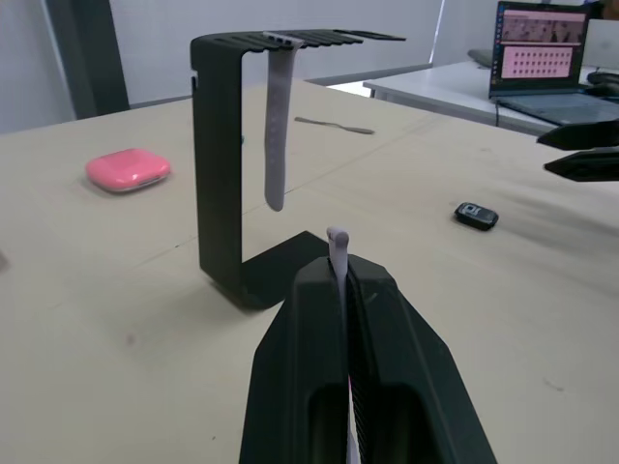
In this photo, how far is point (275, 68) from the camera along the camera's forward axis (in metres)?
0.199

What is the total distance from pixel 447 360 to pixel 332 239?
0.125 ft

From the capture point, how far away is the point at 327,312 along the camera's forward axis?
69 mm

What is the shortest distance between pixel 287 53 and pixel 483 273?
0.247 meters

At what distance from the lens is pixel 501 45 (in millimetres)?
1095

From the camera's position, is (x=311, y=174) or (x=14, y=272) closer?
(x=14, y=272)

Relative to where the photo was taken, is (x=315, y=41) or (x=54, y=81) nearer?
(x=315, y=41)

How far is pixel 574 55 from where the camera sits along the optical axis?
119.1 cm

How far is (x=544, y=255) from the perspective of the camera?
13.88 inches

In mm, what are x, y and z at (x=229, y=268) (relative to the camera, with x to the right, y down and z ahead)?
(-53, 23, 253)

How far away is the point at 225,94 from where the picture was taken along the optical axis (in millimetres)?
196

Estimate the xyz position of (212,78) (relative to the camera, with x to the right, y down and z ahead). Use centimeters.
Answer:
(-5.1, -8.1, 19.8)

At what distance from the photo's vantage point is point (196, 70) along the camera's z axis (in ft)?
0.664

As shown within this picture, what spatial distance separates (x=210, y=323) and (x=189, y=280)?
0.050 meters

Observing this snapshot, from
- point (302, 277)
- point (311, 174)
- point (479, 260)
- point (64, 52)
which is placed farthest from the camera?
point (64, 52)

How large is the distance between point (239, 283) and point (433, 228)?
0.727 feet

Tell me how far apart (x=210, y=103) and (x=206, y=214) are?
0.072 m

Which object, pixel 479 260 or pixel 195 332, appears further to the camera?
pixel 479 260

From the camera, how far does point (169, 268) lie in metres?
0.314

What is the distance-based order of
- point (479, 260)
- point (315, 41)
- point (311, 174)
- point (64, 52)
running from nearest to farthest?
point (315, 41), point (479, 260), point (311, 174), point (64, 52)

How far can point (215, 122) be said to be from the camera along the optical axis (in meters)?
0.209

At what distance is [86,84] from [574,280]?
85.7cm

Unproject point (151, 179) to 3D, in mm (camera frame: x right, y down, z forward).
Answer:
(-177, -60, 421)
